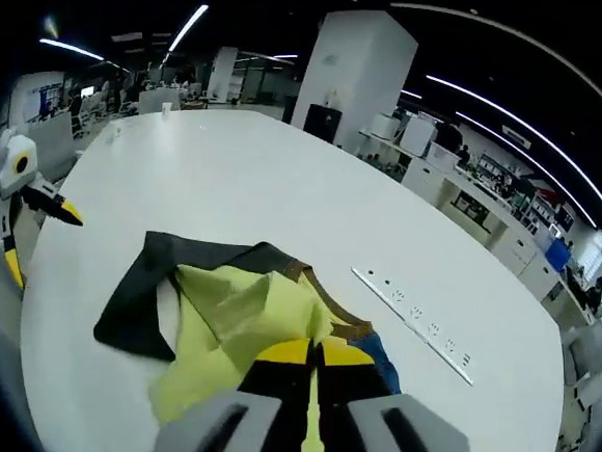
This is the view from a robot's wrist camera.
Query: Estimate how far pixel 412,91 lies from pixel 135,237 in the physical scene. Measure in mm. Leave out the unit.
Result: 6053
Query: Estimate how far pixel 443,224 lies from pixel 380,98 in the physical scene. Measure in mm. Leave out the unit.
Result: 2551
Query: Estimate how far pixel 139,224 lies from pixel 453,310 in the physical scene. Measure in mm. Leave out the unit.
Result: 574
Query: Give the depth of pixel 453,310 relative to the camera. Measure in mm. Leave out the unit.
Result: 308
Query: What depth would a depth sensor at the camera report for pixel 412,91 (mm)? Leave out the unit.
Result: 4249
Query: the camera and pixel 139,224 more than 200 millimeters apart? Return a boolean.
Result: True
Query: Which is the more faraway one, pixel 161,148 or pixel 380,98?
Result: pixel 380,98
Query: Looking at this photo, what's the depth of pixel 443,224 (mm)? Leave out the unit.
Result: 613
